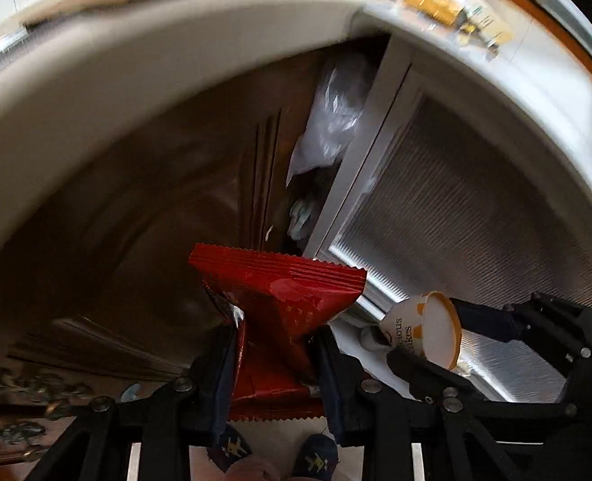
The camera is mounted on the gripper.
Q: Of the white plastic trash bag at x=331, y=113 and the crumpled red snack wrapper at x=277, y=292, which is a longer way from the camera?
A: the white plastic trash bag
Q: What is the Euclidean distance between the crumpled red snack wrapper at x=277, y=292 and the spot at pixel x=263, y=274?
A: 0.4 in
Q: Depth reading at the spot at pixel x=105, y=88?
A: 2.4 in
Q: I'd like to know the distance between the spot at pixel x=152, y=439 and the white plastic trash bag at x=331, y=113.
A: 9.3 in
